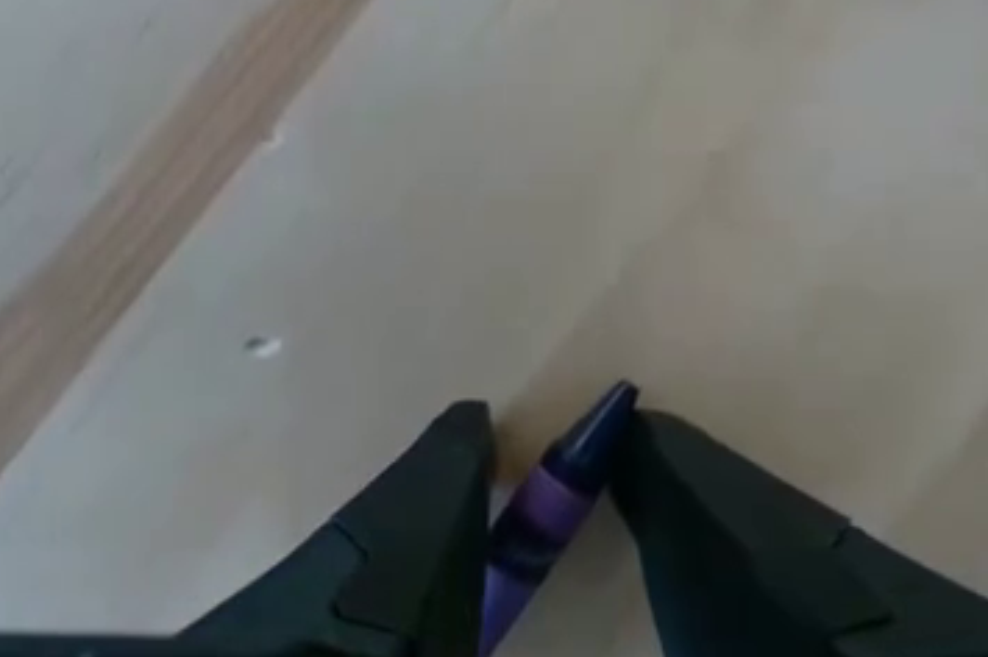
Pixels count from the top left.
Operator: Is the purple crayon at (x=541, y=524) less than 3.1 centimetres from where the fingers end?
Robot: Yes
